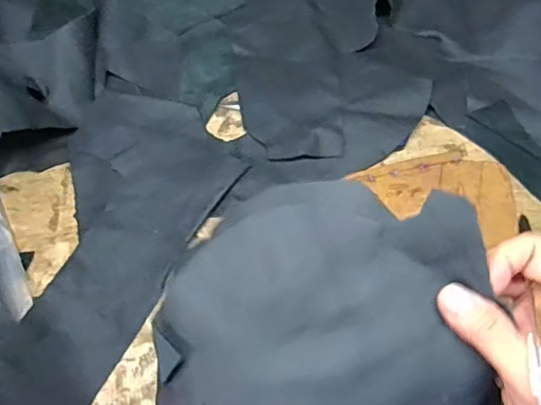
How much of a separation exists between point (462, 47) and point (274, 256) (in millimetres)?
378

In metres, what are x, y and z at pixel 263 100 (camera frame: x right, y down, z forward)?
(-0.005, -0.096, 0.532)

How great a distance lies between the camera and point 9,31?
53.4cm

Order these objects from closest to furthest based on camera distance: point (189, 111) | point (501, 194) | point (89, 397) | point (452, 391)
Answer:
point (452, 391) → point (89, 397) → point (501, 194) → point (189, 111)

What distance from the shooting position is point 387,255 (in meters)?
0.255

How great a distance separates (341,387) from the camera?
25.0cm

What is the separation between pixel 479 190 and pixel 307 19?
25.3 cm

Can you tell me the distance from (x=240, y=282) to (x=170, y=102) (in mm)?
331

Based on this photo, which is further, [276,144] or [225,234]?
[276,144]

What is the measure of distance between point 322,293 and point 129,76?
0.382 m

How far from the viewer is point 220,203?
0.498 meters

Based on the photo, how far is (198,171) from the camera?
0.519m

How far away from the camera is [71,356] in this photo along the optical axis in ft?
1.454

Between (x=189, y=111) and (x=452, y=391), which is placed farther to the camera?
(x=189, y=111)

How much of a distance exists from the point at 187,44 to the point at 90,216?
0.668 ft

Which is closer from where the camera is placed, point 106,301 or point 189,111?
point 106,301

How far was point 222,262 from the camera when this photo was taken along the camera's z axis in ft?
0.875

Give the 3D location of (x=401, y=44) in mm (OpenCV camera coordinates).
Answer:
(132, -157, 554)

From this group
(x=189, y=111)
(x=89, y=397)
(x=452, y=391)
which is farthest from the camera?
(x=189, y=111)

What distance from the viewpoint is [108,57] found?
558 millimetres

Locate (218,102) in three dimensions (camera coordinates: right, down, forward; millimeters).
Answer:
(-51, -97, 553)

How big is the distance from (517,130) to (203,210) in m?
0.302

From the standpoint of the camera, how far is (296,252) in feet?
0.865
